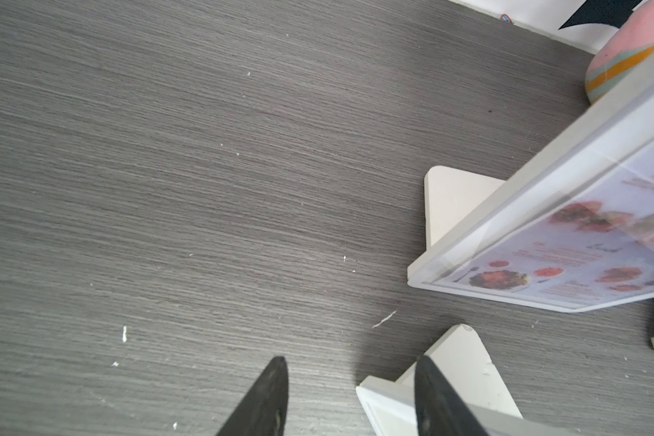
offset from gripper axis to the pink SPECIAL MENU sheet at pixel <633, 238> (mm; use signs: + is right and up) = (140, 22)
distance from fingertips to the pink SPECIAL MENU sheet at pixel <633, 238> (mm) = 150
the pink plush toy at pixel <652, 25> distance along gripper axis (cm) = 23.0
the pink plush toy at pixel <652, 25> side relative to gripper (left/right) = right
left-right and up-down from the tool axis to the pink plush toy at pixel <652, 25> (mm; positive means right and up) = (280, 127)
